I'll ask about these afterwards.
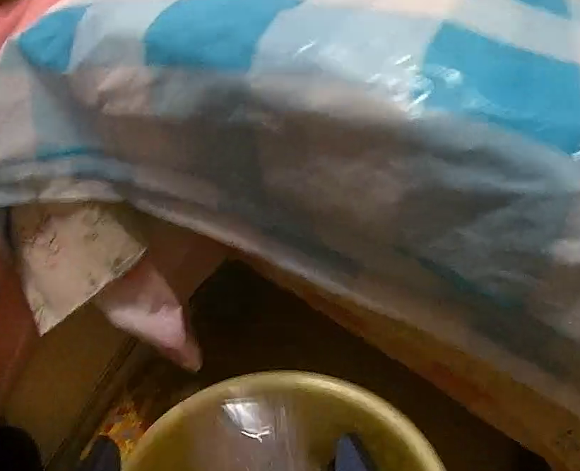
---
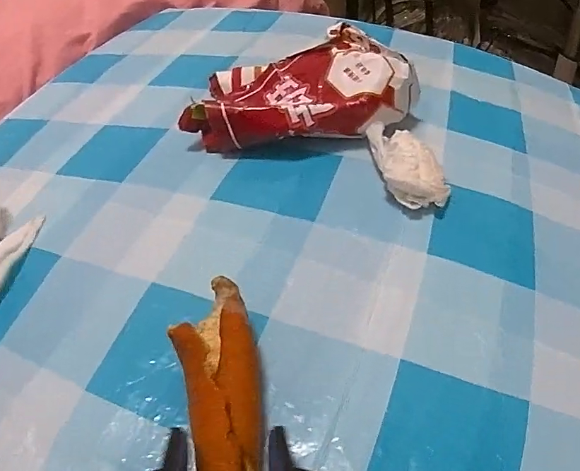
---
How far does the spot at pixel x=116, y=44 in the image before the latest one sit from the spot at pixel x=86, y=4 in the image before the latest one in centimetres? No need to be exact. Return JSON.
{"estimate_cm": 7}
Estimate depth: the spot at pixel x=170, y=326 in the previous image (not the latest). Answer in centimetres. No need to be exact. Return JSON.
{"estimate_cm": 29}
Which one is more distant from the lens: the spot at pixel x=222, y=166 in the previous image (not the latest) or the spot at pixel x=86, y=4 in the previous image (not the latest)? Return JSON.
{"estimate": "spot at pixel x=86, y=4 in the previous image (not the latest)"}
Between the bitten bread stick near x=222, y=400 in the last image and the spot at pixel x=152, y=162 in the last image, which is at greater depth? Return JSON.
{"estimate": "spot at pixel x=152, y=162 in the last image"}
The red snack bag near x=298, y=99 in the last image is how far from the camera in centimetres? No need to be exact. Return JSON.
{"estimate_cm": 25}
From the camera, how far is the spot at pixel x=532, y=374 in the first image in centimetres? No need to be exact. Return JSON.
{"estimate_cm": 13}
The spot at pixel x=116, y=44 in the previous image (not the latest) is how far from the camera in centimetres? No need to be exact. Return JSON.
{"estimate_cm": 15}
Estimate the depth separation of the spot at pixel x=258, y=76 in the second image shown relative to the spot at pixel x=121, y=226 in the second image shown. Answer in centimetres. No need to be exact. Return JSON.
{"estimate_cm": 7}
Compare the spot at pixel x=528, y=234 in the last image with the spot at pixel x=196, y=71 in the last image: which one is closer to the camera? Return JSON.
{"estimate": "spot at pixel x=528, y=234 in the last image"}
